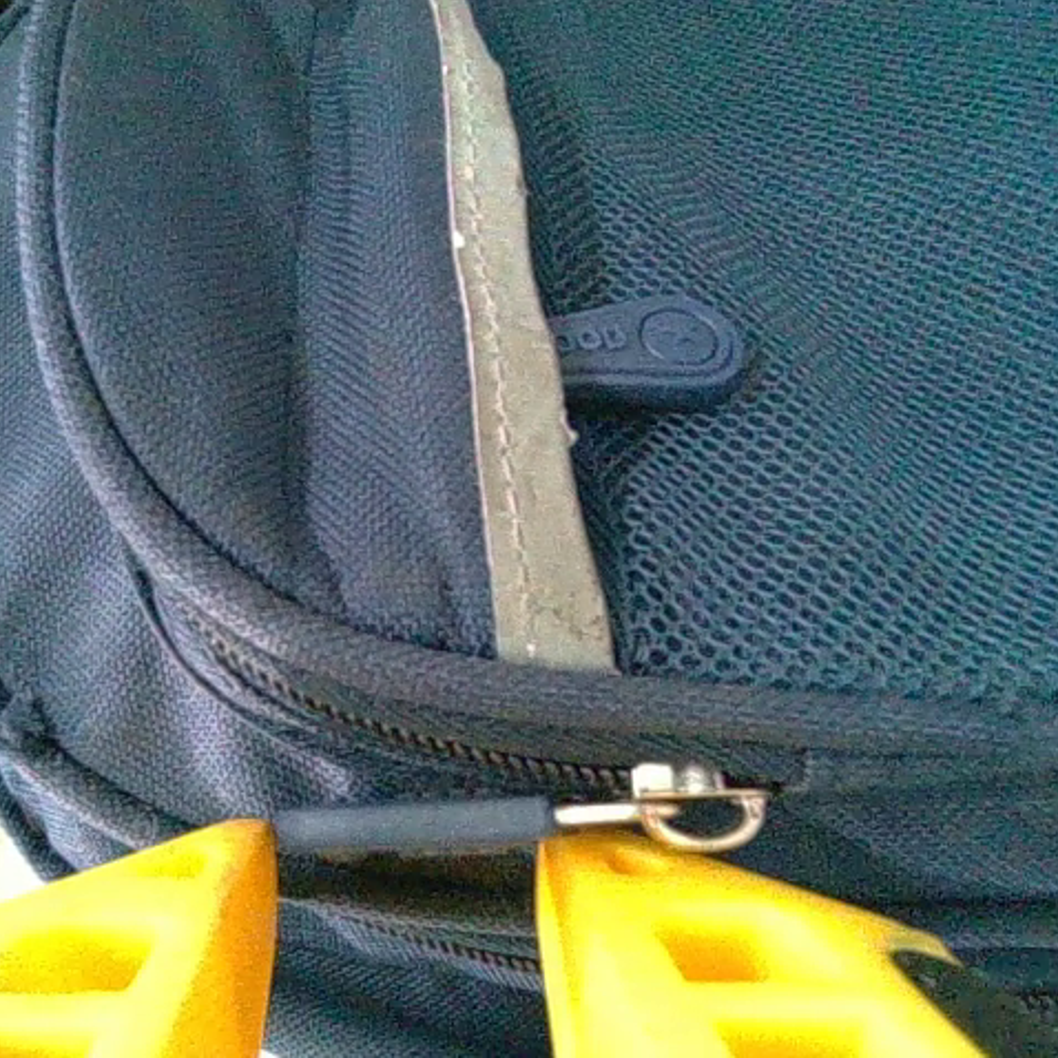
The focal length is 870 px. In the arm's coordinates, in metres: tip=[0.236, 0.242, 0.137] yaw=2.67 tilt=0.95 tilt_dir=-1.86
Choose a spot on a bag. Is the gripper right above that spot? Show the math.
Bag: pixel (266, 532)
Going straight down, the gripper lands at: (409, 865)
Offset right in the picture ~ -0.009 m
Offset up in the picture ~ 0.029 m
Picture right, in the arm's axes = (cos(yaw), sin(yaw)) = (cos(2.67), sin(2.67)) = (-0.891, 0.454)
Picture up, in the arm's axes = (-sin(yaw), cos(yaw)) = (-0.454, -0.891)
Move = offset right * picture right + offset up * picture up = -0.009 * (-0.891, 0.454) + 0.029 * (-0.454, -0.891) = (-0.005, -0.030) m
Target = tip + move = (0.236, 0.242) + (-0.005, -0.030) = (0.231, 0.212) m
Length of the move = sqrt((-0.005)**2 + (-0.030)**2) = 0.030 m
Lined up (within 0.02 m)? 0.030 >= 0.02, so no
